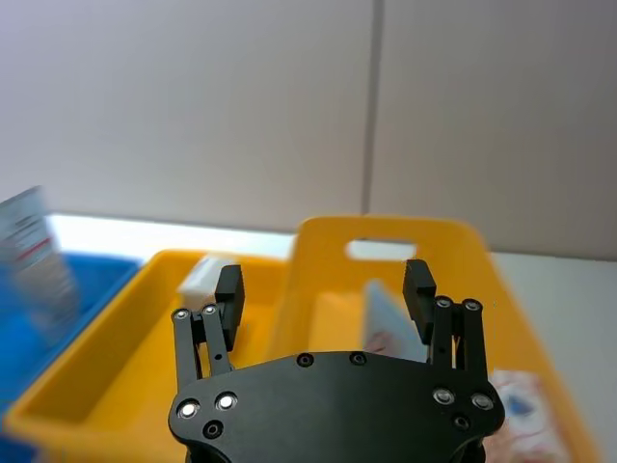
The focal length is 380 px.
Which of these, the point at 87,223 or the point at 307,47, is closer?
the point at 307,47

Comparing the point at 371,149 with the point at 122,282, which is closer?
the point at 122,282

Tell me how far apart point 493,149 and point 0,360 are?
60.5 centimetres

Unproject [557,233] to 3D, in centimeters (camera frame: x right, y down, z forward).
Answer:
(33.9, 0.5, 51.5)

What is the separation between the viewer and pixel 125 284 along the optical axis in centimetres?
40.2

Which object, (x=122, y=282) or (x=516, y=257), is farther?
(x=516, y=257)

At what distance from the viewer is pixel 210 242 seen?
1.968 ft

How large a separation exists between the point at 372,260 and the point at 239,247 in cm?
23.3

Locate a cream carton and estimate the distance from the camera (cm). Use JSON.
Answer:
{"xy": [201, 278], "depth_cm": 33.4}

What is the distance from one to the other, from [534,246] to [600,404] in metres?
0.240

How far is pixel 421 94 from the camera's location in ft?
1.453

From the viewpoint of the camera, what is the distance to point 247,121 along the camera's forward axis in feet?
1.669

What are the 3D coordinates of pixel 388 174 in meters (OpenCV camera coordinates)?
(0.106, -0.076, 0.509)

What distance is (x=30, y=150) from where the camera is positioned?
23.74 inches

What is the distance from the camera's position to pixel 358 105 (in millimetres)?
466

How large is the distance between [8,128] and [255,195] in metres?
0.403

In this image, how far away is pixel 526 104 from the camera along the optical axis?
1.410 feet

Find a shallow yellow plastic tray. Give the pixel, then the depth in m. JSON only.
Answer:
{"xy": [126, 329], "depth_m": 0.386}

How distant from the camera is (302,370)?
115 millimetres

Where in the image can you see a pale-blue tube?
(386, 323)
